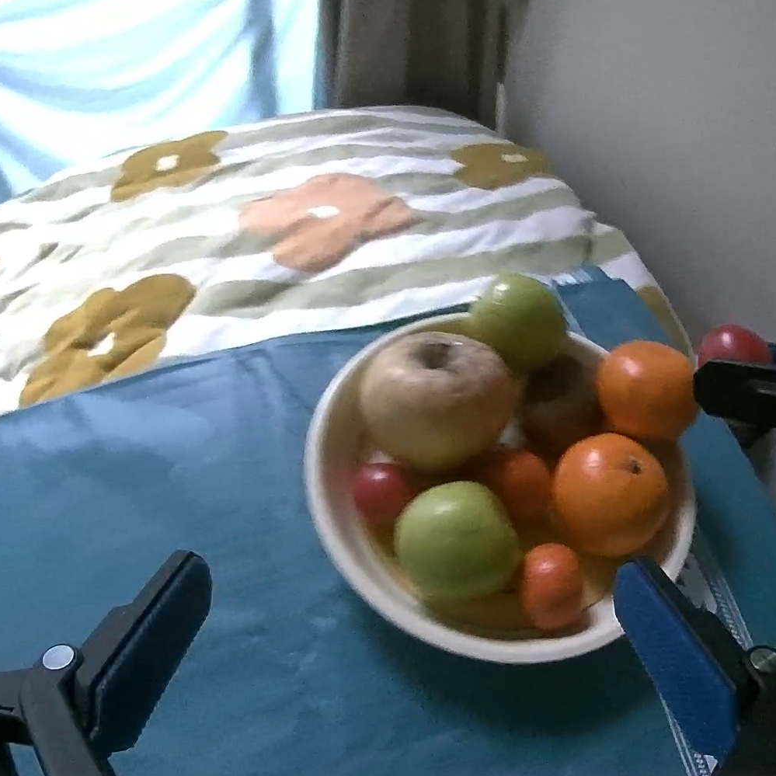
(1) If the brownish apple stays put, which way does the blue cloth at 123,504 go to reach it, right or left?
Solution: right
(2) Is the brownish apple wider than 6.2 inches across?
Solution: no
(3) If the robot picked up the small mandarin, would it need to carry it left or right to reach the cream bowl at 333,520?
Solution: left
(4) Keeping the blue cloth at 123,504 where it is, which way must the small red fruit at 381,490 be moved to reach it, right or left?
Solution: left
(5) Against the small mandarin, is the brownish apple down or up in the picture?
Solution: up
(6) To place the brownish apple at the cream bowl at 333,520, would a person move it down or up in the picture?
Solution: down
